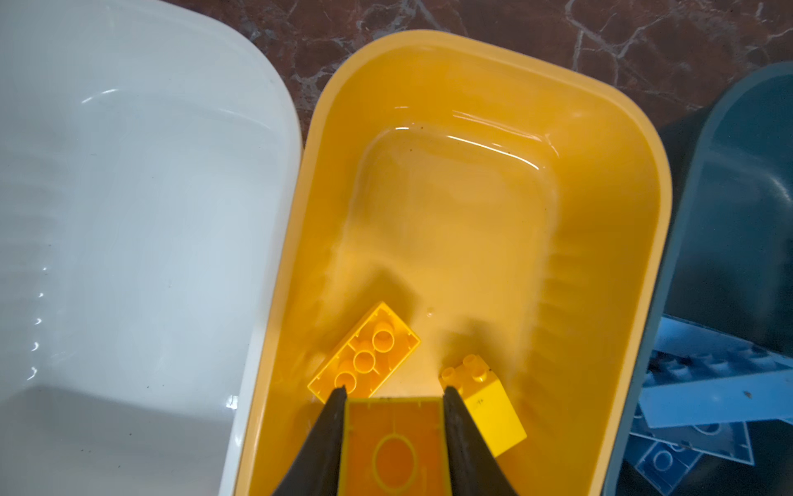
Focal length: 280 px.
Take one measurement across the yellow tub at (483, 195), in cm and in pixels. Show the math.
True size ≈ 16.3 cm
Opposite edges: (283, 252), (642, 327)
Size in pixels = √((642 − 283)² + (327 − 252)²) = 367 px
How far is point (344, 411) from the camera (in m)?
0.081
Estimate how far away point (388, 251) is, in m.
0.181
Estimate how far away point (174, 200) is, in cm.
17.1
